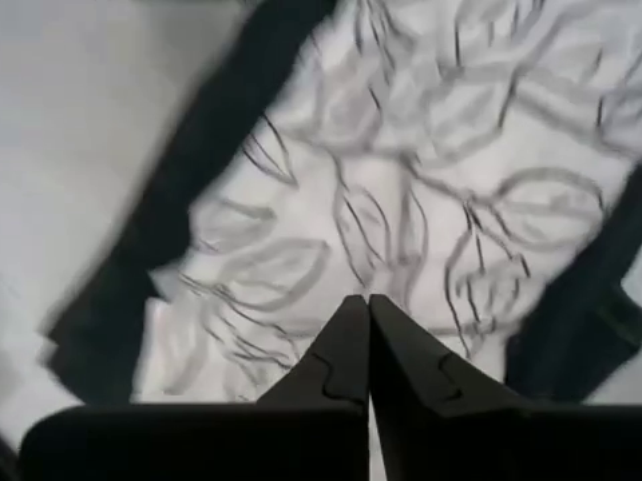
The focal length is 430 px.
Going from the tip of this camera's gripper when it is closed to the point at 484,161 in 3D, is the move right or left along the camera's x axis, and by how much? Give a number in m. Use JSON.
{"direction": "right", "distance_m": 0.076}

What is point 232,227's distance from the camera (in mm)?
261

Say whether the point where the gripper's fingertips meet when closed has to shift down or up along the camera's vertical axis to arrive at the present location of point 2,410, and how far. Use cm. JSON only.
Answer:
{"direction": "down", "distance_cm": 10.9}

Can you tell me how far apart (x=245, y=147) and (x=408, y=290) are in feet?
0.411

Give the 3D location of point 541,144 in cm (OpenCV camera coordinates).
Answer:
(11.4, -5.0, 22.4)

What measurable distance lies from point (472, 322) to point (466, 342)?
11 mm

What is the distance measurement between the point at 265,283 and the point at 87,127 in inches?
6.85

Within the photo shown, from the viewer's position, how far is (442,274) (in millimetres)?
233

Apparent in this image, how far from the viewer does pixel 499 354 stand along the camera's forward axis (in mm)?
228

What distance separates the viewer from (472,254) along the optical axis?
0.230 meters

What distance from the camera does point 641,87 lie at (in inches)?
8.49

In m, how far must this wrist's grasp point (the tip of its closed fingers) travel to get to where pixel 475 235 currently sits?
0.143

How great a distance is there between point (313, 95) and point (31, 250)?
0.773 feet

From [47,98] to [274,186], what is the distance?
7.60 inches

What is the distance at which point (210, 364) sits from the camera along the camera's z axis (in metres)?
0.264

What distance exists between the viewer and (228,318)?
0.262m

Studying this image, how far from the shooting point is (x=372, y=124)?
24.2cm

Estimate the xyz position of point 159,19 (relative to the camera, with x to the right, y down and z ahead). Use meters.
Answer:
(-0.108, -0.149, 0.290)

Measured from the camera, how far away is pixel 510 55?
22.5 cm

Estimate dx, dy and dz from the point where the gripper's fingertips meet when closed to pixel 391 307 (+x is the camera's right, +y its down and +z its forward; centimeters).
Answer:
(0.5, -0.4, -1.3)

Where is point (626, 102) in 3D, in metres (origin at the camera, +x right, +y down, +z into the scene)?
(0.155, -0.070, 0.217)

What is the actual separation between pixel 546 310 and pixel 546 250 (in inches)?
1.25
